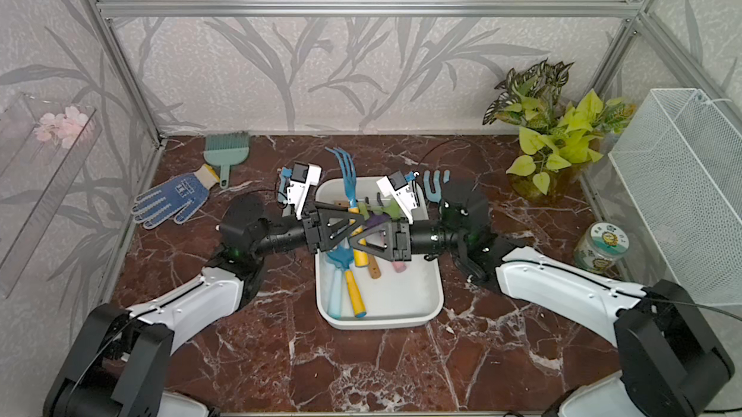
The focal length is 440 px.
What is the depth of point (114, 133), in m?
1.08
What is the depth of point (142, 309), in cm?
49.6
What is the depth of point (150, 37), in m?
1.03
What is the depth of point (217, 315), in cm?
59.9
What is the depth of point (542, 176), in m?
0.89
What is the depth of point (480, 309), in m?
0.91
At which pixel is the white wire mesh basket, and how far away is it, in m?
(719, 248), 0.944 m
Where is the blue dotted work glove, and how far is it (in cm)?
(186, 193), 109.9 cm
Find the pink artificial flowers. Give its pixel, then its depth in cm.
(70, 128), 76.9 cm
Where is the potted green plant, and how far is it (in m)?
(559, 136), 0.902 m
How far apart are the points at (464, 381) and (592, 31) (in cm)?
83.5
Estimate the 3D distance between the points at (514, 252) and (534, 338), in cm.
35.5
